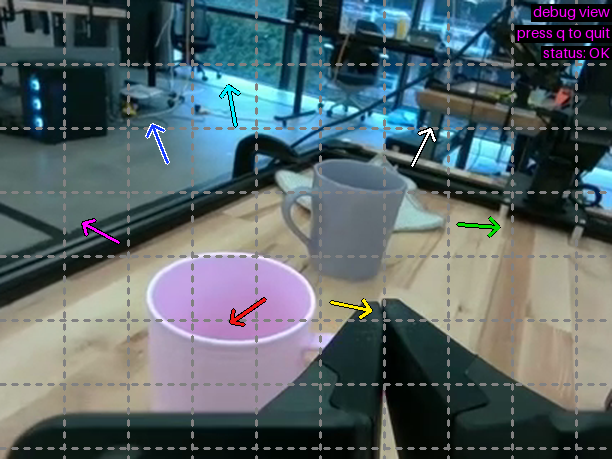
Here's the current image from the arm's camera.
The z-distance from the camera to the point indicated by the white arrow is 2.0 meters.
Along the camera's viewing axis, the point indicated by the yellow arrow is 0.1 meters out.
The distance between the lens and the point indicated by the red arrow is 0.3 meters.
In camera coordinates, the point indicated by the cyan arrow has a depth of 5.1 meters.
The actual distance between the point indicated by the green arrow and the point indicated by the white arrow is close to 1.4 meters.
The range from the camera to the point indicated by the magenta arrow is 2.2 meters.
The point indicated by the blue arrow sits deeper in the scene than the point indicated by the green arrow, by 3.1 meters.
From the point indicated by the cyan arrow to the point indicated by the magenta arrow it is 3.3 meters.
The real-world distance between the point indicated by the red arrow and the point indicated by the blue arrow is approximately 3.7 meters.
